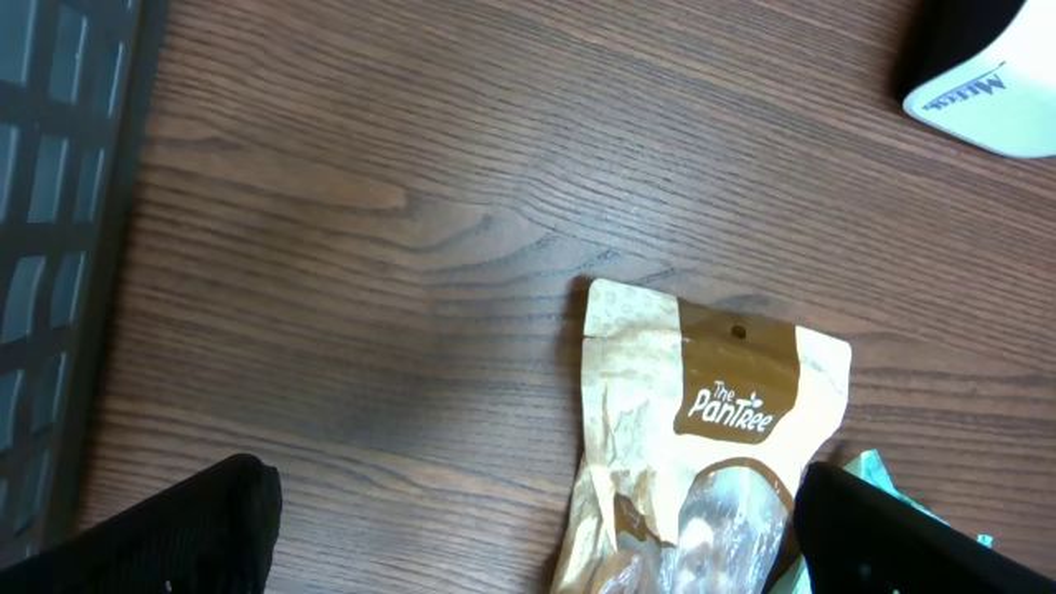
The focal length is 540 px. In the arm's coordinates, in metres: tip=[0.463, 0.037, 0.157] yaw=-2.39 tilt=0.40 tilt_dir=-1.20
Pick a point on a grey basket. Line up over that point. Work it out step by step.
Grey basket: pixel (78, 43)
Where the gripper would land: (475, 339)
Gap right in the image ~ -0.122 m
Gap up in the image ~ 0.102 m
Image right, in the arm's axes = (cos(yaw), sin(yaw)) = (cos(-2.39), sin(-2.39)) = (-0.731, -0.683)
Image up, in the arm's axes = (-sin(yaw), cos(yaw)) = (0.683, -0.731)
Move = gap right * image right + gap up * image up = -0.122 * (-0.731, -0.683) + 0.102 * (0.683, -0.731) = (0.159, 0.009) m
Target = tip + move = (0.463, 0.037) + (0.159, 0.009) = (0.622, 0.046) m
Distance to move = sqrt(0.159**2 + 0.009**2) = 0.159 m
Lined up before moving (within 0.02 m)? 0.159 >= 0.02, so no
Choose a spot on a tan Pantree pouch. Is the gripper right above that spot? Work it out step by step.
Tan Pantree pouch: pixel (716, 385)
Where the gripper would land: (475, 339)
Gap right in the image ~ 0.103 m
Gap up in the image ~ -0.016 m
Image right, in the arm's axes = (cos(yaw), sin(yaw)) = (cos(-2.39), sin(-2.39)) = (-0.731, -0.683)
Image up, in the arm's axes = (-sin(yaw), cos(yaw)) = (0.683, -0.731)
Move = gap right * image right + gap up * image up = 0.103 * (-0.731, -0.683) + (-0.016) * (0.683, -0.731) = (-0.086, -0.059) m
Target = tip + move = (0.463, 0.037) + (-0.086, -0.059) = (0.377, -0.022) m
Distance to move = sqrt((-0.086)**2 + (-0.059)**2) = 0.104 m
Lined up (within 0.02 m)? 0.104 >= 0.02, so no
